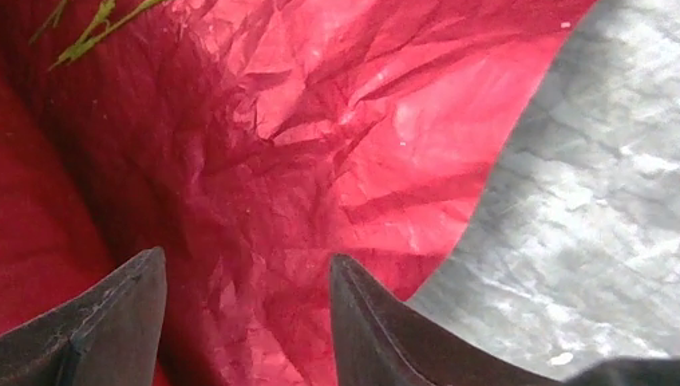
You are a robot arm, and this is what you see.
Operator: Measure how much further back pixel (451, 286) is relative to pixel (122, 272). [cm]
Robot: 13.4
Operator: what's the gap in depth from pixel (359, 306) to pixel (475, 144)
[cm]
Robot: 11.3
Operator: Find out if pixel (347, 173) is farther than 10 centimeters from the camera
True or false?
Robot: true
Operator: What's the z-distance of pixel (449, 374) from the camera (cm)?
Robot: 7.5
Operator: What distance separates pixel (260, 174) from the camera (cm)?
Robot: 26.0
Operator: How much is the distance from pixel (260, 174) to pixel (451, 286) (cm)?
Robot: 9.6
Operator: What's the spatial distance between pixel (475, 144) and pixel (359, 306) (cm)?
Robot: 12.7
